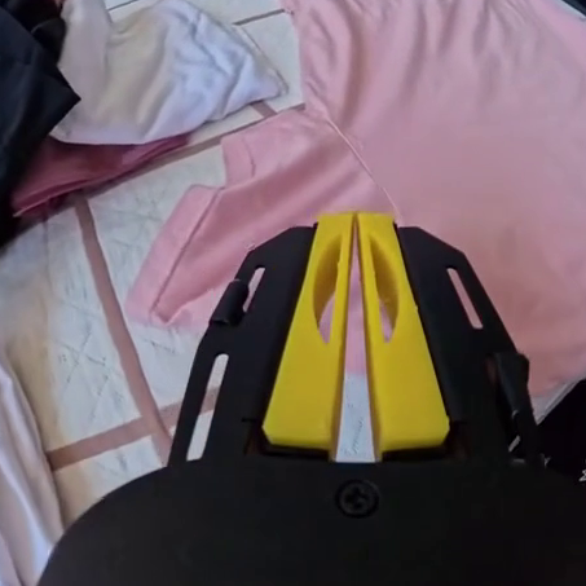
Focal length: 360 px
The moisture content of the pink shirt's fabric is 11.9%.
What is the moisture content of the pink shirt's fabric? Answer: The pink shirt's fabric has a moisture content of 11.9%.
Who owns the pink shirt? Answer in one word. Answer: Unknown
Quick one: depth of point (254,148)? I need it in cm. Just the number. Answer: 25.8
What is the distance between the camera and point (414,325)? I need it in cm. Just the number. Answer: 8.2
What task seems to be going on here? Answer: Sorting or folding clothes
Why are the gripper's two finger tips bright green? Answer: They're yellow, not green.
